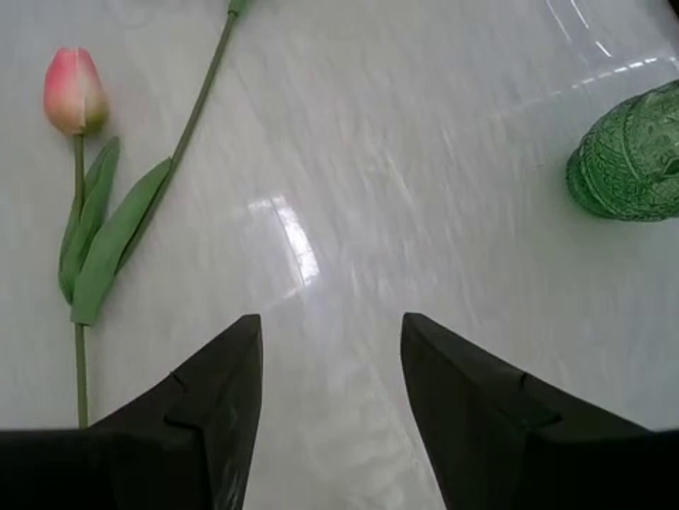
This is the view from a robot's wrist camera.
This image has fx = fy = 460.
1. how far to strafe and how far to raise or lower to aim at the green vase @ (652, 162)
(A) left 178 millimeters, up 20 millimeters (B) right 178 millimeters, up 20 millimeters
(B)
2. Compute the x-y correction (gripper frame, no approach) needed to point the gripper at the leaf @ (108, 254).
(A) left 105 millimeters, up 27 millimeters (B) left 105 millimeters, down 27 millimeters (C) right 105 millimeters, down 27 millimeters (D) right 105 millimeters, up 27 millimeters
(B)
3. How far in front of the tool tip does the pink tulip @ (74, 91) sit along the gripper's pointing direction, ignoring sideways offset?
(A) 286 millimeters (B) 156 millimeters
(B)
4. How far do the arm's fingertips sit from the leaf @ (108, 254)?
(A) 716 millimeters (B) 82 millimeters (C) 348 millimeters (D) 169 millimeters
(D)
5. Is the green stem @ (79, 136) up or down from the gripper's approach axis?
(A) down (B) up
(B)
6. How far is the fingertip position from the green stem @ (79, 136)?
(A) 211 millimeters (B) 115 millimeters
(A)
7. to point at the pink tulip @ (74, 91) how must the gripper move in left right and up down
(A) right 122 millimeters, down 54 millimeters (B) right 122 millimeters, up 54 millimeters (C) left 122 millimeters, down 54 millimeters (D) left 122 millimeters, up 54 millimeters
(D)
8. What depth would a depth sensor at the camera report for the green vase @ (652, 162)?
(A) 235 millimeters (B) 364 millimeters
(A)
